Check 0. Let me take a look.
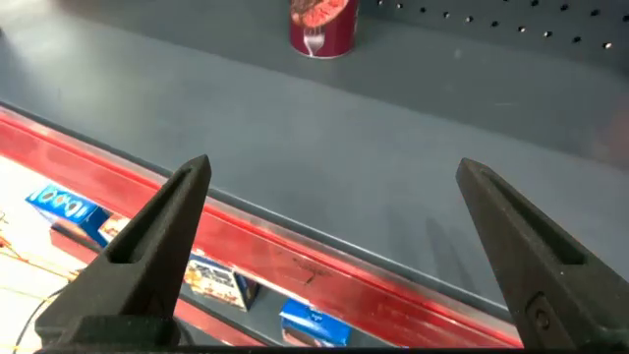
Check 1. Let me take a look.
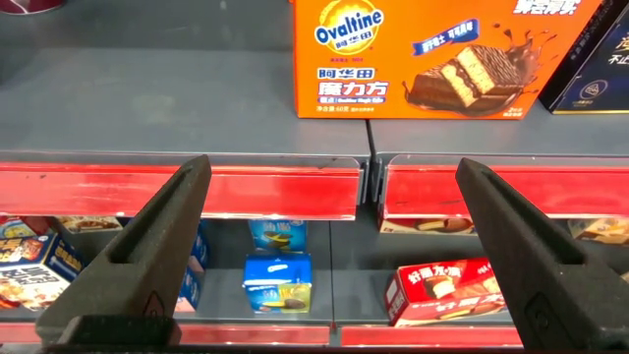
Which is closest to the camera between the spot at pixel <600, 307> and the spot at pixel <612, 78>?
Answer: spot at pixel <600, 307>
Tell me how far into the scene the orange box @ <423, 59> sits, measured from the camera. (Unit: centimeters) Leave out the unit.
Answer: 21.4
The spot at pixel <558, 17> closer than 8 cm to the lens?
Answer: No
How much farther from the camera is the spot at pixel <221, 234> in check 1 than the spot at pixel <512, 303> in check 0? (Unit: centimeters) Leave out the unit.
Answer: 54.8
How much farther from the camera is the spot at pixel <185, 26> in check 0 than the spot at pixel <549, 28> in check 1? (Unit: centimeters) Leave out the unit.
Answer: 12.7
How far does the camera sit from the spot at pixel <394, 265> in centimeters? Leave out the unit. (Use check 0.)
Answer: 16.6
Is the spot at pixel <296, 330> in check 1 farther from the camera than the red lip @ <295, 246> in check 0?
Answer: Yes
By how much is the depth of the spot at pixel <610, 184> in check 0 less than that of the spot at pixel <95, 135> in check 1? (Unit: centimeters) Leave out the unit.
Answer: 4.0
